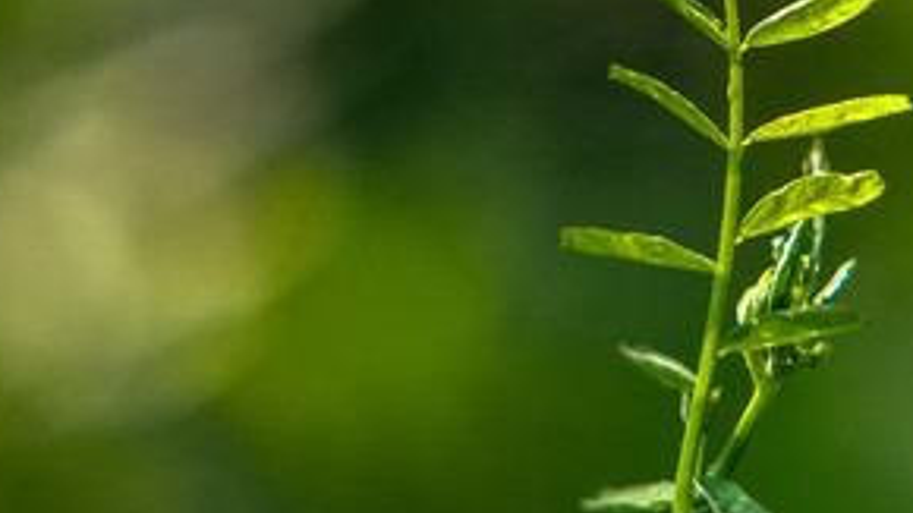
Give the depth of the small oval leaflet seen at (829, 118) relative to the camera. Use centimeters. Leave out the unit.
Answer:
17.3
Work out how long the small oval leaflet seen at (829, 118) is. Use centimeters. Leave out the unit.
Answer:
1.0
